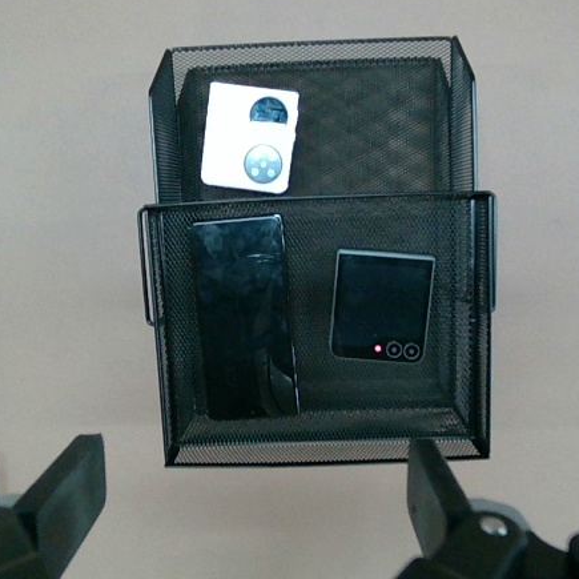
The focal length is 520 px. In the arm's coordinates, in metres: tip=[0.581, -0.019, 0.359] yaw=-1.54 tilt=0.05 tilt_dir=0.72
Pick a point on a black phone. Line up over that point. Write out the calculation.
Black phone: at (240, 253)
Going straight down, the gripper lands at: (287, 311)
Error right in the image ≈ -0.036 m
Error up in the image ≈ 0.047 m
Image right, in the arm's axes = (cos(yaw), sin(yaw)) = (cos(-1.54), sin(-1.54)) = (0.031, -1.000)
Image up, in the arm's axes = (-sin(yaw), cos(yaw)) = (1.000, 0.031)
Move = error right × image right + error up × image up = -0.036 × (0.031, -1.000) + 0.047 × (1.000, 0.031) = (0.046, 0.037) m
New position = tip + move = (0.581, -0.019) + (0.046, 0.037) = (0.627, 0.018) m
Distance to move = √(0.046² + 0.037²) = 0.059 m
Lined up before the move (within 0.02 m)? 0.059 ≥ 0.02, so no
